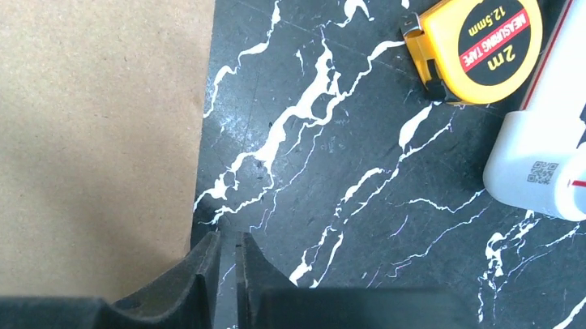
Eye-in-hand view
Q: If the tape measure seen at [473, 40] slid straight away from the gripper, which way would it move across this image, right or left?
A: right
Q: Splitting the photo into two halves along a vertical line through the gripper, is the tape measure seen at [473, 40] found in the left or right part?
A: right
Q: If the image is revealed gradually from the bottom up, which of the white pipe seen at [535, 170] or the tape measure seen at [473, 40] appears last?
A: the tape measure
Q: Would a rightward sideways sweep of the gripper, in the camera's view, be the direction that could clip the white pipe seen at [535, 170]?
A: yes
